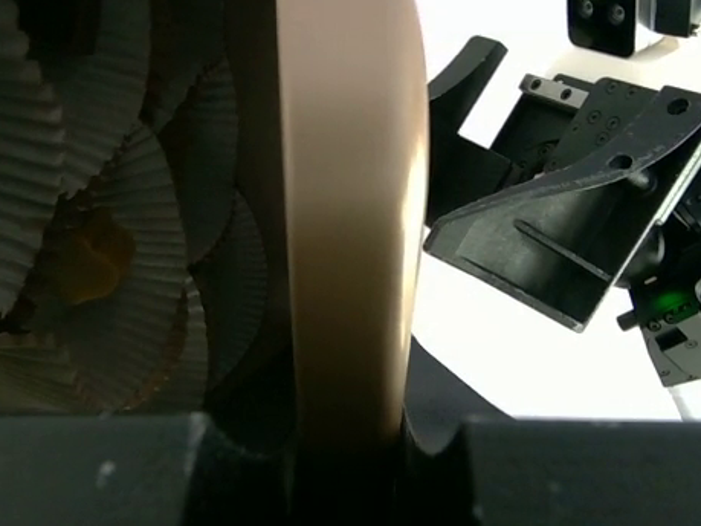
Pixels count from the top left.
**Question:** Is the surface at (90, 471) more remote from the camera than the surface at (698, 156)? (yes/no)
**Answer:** No.

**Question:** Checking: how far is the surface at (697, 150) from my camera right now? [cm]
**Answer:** 21.9 centimeters.

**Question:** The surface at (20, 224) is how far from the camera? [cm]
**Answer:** 12.7 centimeters.

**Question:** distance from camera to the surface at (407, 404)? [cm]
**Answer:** 7.9 centimeters.

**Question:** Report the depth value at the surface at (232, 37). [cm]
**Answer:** 21.9 centimeters.

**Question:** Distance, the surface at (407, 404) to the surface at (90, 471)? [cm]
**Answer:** 5.2 centimeters.

